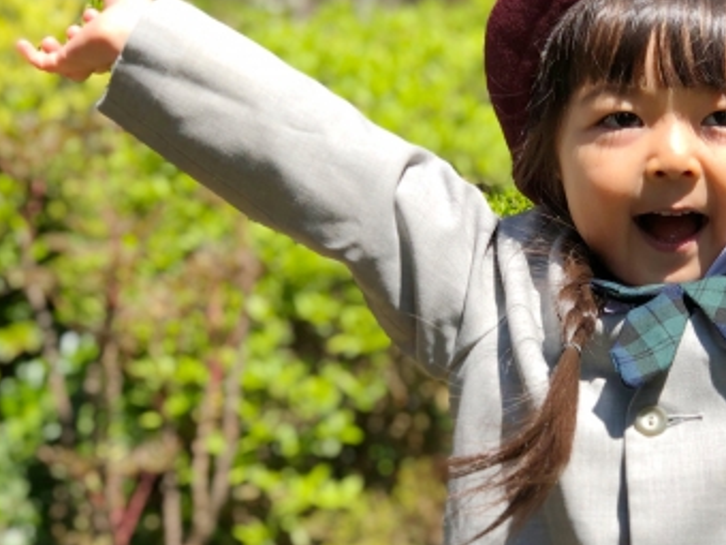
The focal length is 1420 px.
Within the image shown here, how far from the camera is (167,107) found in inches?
59.2

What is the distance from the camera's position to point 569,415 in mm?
1419

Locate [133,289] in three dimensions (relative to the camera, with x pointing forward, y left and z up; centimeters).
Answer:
(331, 52, -4)

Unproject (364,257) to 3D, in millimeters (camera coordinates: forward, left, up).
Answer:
(1531, -1, 16)

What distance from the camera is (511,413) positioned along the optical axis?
4.94ft

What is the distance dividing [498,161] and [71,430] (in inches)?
48.4

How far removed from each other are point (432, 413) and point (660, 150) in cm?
219

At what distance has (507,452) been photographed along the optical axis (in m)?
1.42

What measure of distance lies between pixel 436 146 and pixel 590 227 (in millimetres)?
2058

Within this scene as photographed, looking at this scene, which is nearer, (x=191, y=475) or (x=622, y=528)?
(x=622, y=528)

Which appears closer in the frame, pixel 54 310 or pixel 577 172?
pixel 577 172

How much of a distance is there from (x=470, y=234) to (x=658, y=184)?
22 centimetres

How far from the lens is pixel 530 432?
4.65 ft

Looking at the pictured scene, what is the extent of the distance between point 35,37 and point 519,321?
2579 mm

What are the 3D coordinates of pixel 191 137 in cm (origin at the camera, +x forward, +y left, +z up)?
(151, 18, 14)

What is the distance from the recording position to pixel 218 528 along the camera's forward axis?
361 centimetres

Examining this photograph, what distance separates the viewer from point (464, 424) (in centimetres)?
155

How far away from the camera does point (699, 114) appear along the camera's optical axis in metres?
1.47

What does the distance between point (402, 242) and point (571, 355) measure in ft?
0.75

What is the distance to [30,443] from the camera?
3557mm

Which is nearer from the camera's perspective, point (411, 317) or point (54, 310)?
point (411, 317)
